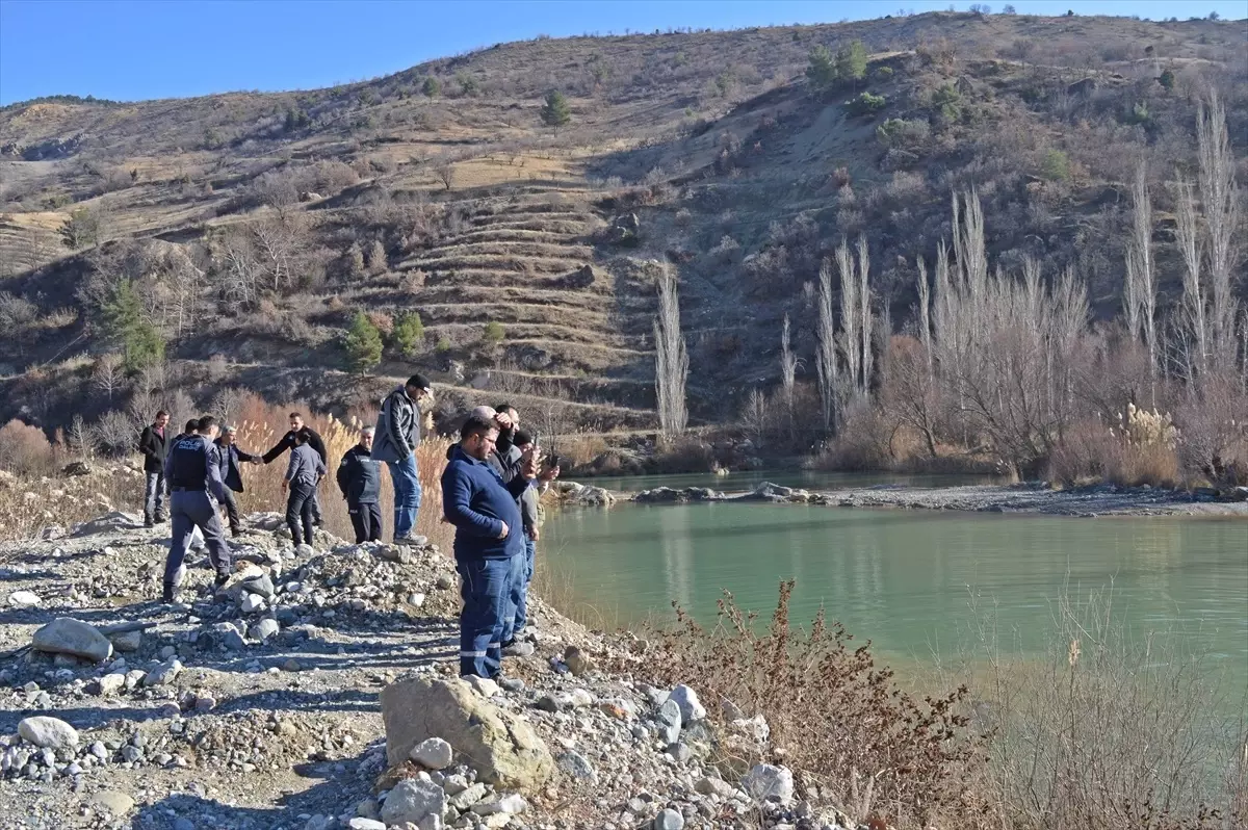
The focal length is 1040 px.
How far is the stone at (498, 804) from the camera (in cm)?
438.9
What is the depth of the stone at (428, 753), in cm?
455.5
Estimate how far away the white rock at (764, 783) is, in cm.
518.4
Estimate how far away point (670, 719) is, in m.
5.81
